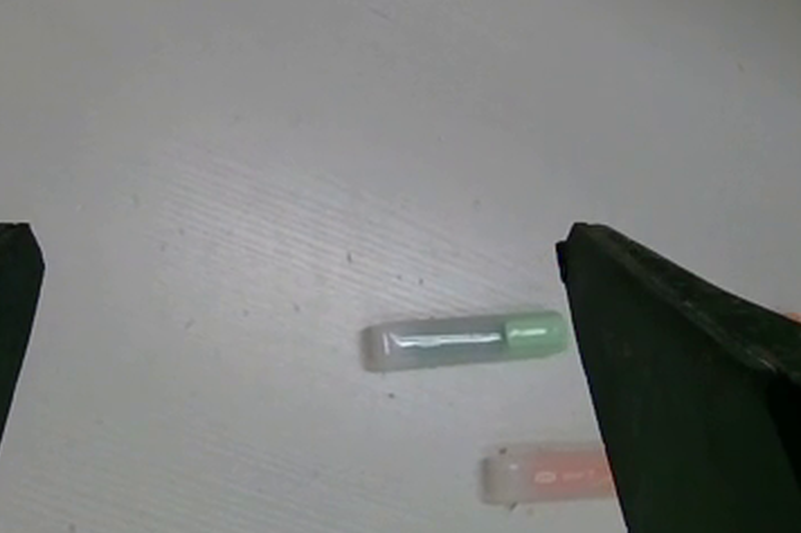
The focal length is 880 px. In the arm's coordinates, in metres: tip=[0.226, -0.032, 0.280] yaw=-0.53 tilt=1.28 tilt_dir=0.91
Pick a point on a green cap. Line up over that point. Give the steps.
Green cap: at (532, 333)
Going straight down, the gripper lands at: (80, 389)
Gap right in the image ≈ 0.232 m
Gap up in the image ≈ 0.036 m
Image right, in the arm's axes = (cos(yaw), sin(yaw)) = (cos(-0.53), sin(-0.53)) = (0.863, -0.506)
Image up, in the arm's axes = (-sin(yaw), cos(yaw)) = (0.506, 0.863)
Move = gap right × image right + gap up × image up = 0.232 × (0.863, -0.506) + 0.036 × (0.506, 0.863) = (0.218, -0.086) m
Target = tip + move = (0.226, -0.032) + (0.218, -0.086) = (0.444, -0.118) m
Length of the move = √(0.218² + (-0.086)²) = 0.234 m
Already lined up (within 0.02 m)? 0.234 ≥ 0.02, so no
